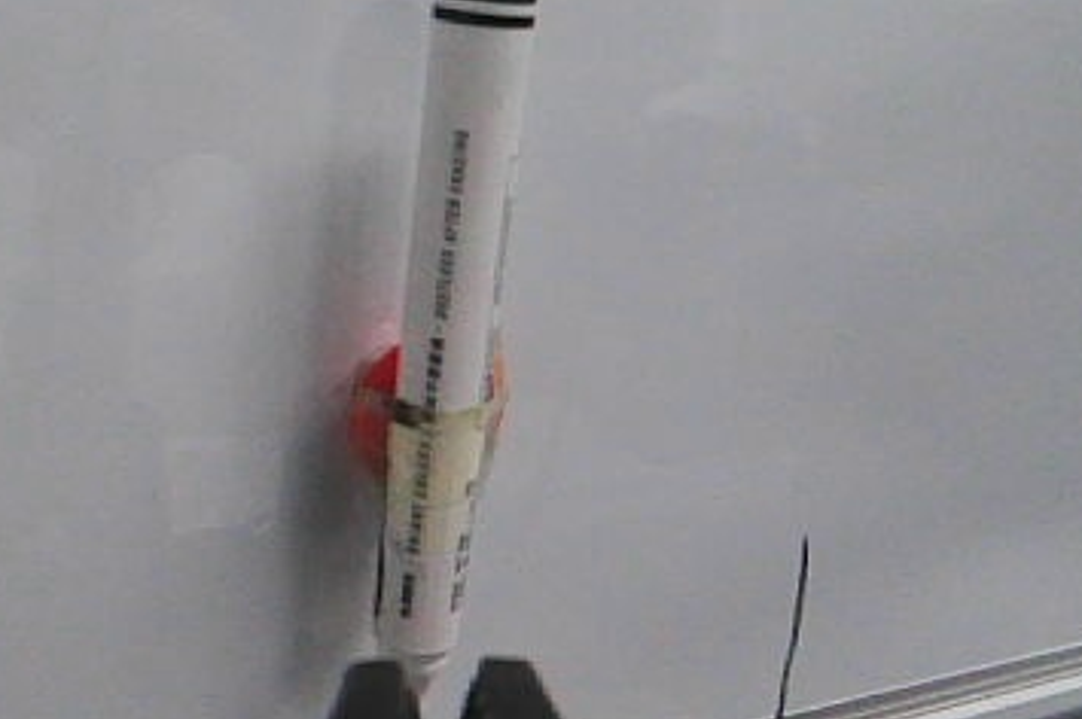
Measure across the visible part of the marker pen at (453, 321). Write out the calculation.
Real size ≈ 1.4 cm
Opposite edges: (403, 316), (493, 326)
Size in the image = √((493 − 403)² + (326 − 316)²) = 91 px
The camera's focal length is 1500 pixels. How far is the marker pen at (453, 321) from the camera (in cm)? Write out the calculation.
Distance from the camera = focal length × real size ÷ size in the image = 1500 × 1.4 ÷ 91 = 23.1 cm
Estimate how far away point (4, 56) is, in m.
0.205
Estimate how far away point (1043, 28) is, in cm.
31.5
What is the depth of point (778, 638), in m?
0.334
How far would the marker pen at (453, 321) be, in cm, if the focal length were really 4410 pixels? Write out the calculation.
Distance from the camera = focal length × real size ÷ size in the image = 4410 × 1.4 ÷ 91 = 67.8 cm
